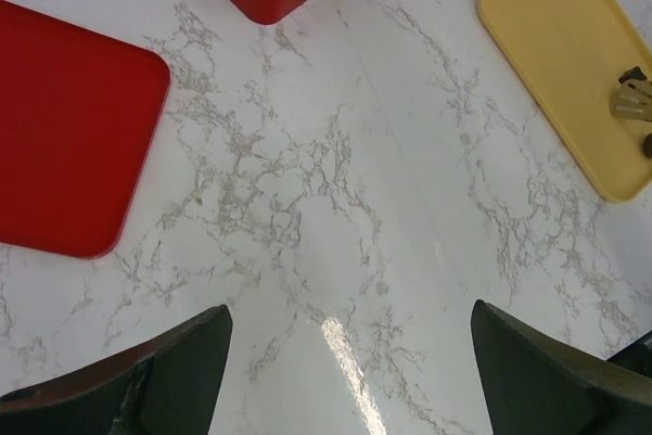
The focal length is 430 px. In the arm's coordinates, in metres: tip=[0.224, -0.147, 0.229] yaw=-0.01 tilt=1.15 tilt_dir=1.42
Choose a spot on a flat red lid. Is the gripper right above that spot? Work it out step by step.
Flat red lid: pixel (65, 152)
Spot straight below the gripper: (273, 348)
Offset right in the picture ≈ -0.169 m
Offset up in the picture ≈ 0.147 m
Picture right, in the arm's axes = (cos(yaw), sin(yaw)) = (cos(-0.01), sin(-0.01)) = (1.000, -0.010)
Picture up, in the arm's axes = (-sin(yaw), cos(yaw)) = (0.010, 1.000)
Move = offset right × picture right + offset up × picture up = -0.169 × (1.000, -0.010) + 0.147 × (0.010, 1.000) = (-0.168, 0.149) m
New position = tip + move = (0.224, -0.147) + (-0.168, 0.149) = (0.056, 0.002) m
Length of the move = √((-0.168)² + 0.149²) = 0.225 m
Lined up (within 0.02 m)? 0.225 ≥ 0.02, so no
